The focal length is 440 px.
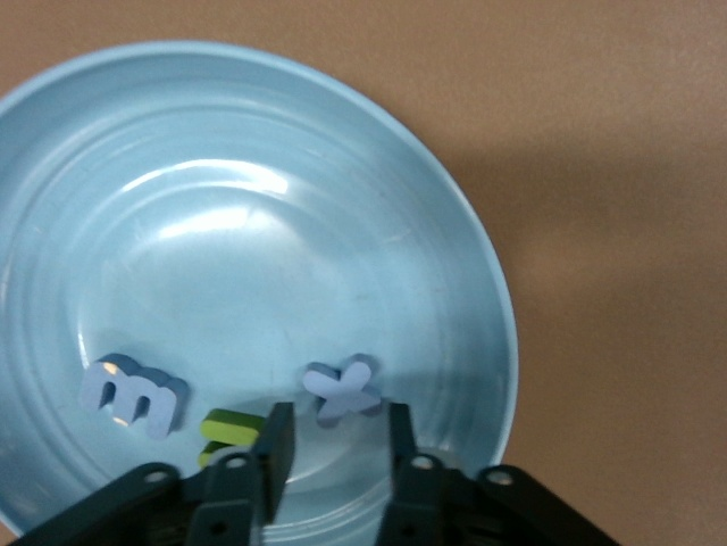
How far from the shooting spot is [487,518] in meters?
0.103

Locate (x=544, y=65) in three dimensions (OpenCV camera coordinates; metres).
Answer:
(0.056, -0.067, 0.138)

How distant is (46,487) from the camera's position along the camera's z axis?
0.554ft

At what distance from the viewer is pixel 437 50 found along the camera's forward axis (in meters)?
0.140

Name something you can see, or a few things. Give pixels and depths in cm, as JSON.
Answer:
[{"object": "blue plate", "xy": [251, 228], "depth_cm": 15.2}, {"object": "green letter", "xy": [231, 436], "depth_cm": 15.9}]

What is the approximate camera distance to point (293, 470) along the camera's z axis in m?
0.170

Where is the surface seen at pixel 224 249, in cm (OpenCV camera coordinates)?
(-5.0, -1.0, 15.4)

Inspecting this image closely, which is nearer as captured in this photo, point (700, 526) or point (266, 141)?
point (266, 141)

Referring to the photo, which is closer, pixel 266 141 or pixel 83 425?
pixel 266 141

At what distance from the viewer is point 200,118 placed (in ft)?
0.460

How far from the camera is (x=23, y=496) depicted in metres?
0.164

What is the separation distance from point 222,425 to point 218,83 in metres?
0.115

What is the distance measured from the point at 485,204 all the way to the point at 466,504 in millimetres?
92

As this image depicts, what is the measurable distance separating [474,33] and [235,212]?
9.7cm

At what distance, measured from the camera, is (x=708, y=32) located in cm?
13.3

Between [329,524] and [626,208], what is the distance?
6.20 inches

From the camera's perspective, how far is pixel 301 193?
148 mm

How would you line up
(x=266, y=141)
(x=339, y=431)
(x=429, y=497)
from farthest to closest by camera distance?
1. (x=339, y=431)
2. (x=266, y=141)
3. (x=429, y=497)
